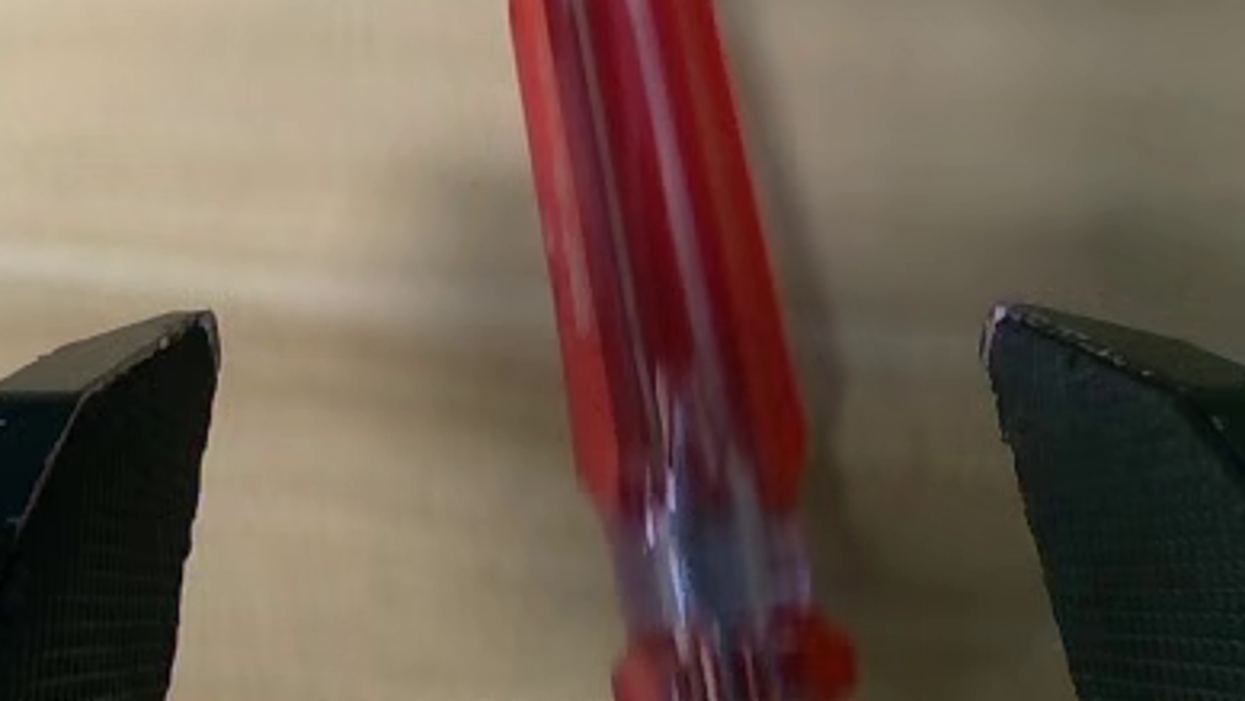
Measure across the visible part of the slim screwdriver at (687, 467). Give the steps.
Real size: about 2.2 cm
Edge pixels: (584, 485), (808, 447)
Apparent size = sqrt((808 - 584)^2 + (485 - 447)^2) = 227 px
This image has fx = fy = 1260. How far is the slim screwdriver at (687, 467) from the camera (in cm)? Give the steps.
Depth = focal length * real size / apparent size = 1260 * 2.2 / 227 = 12.2 cm
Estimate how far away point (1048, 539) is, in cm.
9.4
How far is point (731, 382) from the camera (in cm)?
12.2
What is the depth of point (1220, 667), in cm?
7.1
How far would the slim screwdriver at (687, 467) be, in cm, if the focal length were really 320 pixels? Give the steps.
Depth = focal length * real size / apparent size = 320 * 2.2 / 227 = 3.1 cm
